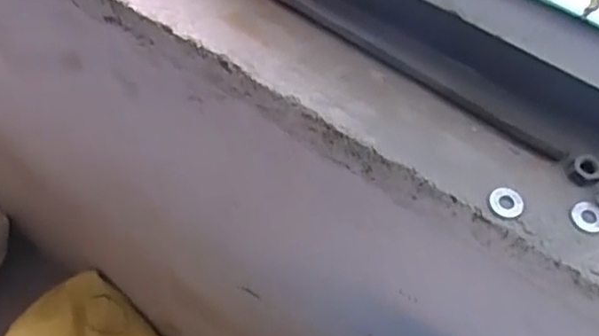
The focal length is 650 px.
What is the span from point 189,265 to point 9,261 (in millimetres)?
591

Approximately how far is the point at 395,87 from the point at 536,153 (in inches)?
3.62

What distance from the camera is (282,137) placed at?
42.2 cm

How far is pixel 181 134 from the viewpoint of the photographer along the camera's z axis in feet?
1.68

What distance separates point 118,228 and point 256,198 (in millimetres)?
382

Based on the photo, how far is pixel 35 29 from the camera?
0.53 m

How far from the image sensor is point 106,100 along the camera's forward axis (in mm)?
555

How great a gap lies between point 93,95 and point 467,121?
33.1cm

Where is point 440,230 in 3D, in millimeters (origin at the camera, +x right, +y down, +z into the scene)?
(84, 37, 386)

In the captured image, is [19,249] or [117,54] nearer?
[117,54]

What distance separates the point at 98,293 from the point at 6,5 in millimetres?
652

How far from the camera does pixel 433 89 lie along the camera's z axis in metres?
0.40

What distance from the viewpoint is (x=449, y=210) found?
37.0 centimetres

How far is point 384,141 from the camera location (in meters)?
0.38

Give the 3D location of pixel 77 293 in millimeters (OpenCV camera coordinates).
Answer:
(-368, 209, 1082)

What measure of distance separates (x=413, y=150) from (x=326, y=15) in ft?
0.39

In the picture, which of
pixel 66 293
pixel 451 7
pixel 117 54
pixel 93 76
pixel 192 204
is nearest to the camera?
pixel 451 7

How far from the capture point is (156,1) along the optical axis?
421 mm

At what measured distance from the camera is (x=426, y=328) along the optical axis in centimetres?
49.8

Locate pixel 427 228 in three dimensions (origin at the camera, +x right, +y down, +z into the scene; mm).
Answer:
(77, 36, 391)

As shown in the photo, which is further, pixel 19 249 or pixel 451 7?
pixel 19 249

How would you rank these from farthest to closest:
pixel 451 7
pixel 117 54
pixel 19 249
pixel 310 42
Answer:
pixel 19 249 → pixel 117 54 → pixel 310 42 → pixel 451 7

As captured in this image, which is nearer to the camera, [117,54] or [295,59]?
[295,59]
